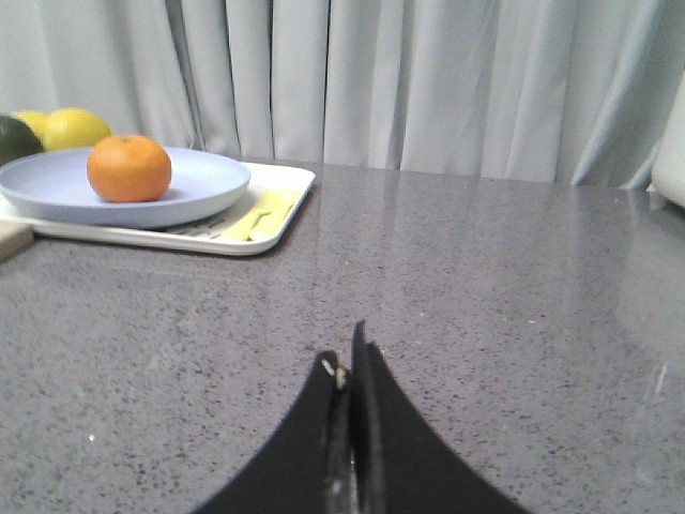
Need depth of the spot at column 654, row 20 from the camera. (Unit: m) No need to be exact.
It's roughly 0.62 metres from the lens.
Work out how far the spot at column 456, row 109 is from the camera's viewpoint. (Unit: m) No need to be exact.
It's roughly 0.71 metres from the lens.
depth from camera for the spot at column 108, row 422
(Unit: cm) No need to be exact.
Estimated at 24 centimetres.
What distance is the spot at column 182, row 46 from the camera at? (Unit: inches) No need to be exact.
About 28 inches from the camera.
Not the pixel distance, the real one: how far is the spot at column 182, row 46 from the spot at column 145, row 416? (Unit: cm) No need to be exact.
60 centimetres or so.
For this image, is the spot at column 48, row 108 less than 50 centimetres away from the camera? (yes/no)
no
